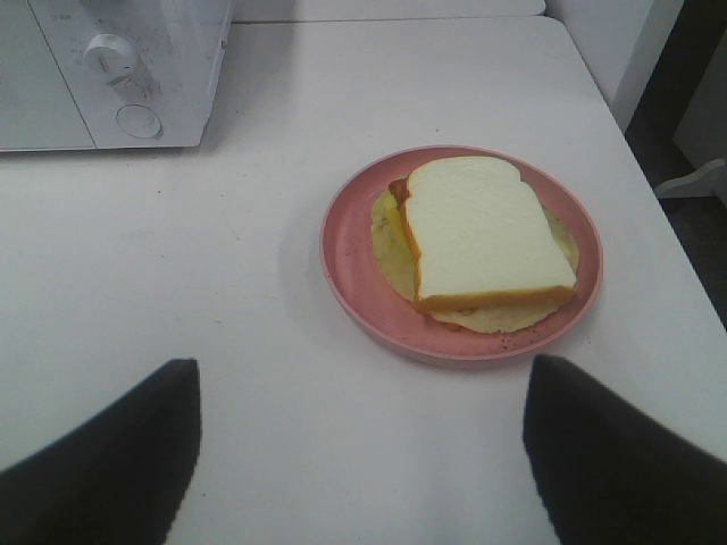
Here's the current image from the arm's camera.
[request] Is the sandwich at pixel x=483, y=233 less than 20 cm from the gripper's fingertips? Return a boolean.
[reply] false
